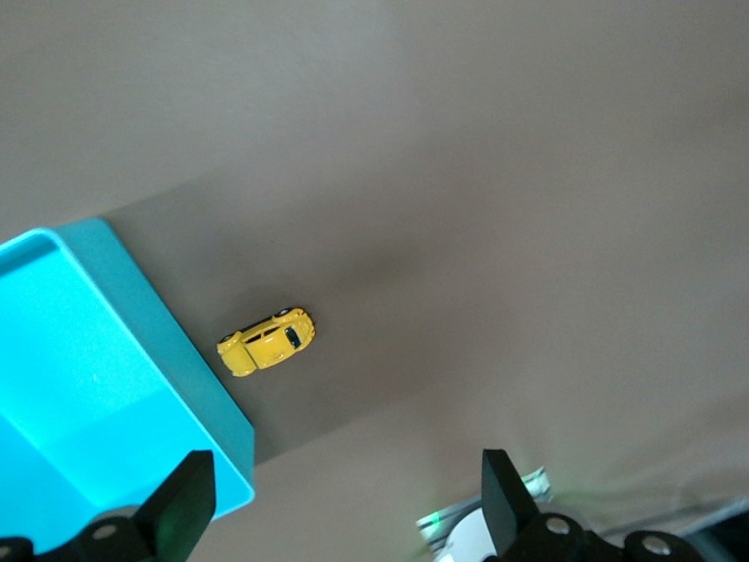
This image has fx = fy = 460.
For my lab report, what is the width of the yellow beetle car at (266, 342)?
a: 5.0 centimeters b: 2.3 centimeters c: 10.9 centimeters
a

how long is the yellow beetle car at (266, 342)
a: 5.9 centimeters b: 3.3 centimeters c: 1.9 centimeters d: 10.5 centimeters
d

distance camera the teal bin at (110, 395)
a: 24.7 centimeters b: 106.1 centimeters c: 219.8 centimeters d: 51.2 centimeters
d

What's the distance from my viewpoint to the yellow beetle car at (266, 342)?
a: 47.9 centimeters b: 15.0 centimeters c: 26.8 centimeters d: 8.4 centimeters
a

